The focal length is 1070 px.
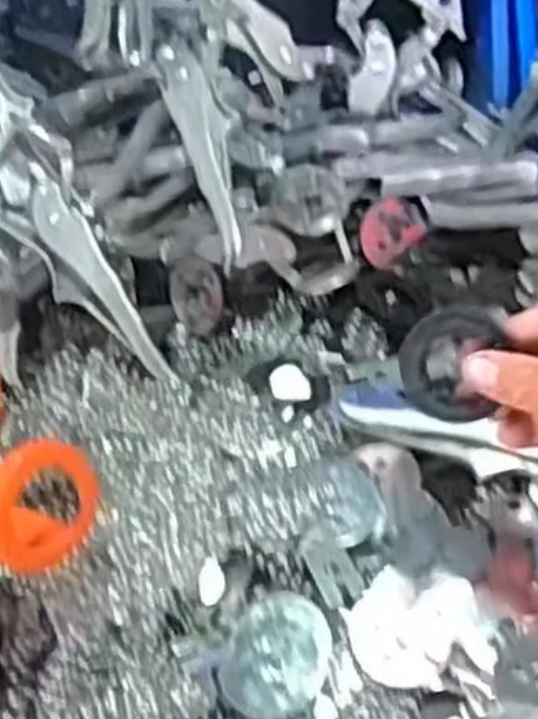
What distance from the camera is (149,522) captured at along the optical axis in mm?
514

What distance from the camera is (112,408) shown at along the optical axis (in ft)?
1.893

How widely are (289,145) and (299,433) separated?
0.188 meters

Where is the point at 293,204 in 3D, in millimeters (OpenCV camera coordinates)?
(15, -89, 626)

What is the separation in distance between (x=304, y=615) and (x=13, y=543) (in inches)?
5.48

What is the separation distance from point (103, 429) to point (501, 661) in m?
0.236

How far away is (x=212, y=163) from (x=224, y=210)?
0.027 meters

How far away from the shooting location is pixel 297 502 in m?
0.522

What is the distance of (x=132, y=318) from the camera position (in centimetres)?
59.0

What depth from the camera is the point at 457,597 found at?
19.49 inches

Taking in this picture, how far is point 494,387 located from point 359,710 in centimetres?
16.0

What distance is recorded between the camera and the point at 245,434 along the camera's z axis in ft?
1.798

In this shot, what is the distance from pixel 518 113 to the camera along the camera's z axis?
2.261 ft

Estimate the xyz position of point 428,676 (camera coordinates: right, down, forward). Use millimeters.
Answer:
(73, 145, 478)

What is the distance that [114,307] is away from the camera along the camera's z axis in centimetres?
58.7

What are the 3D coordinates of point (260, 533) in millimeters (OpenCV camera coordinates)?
(-4, 84, 511)

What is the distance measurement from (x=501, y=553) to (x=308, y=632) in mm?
102

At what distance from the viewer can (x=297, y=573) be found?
505 millimetres
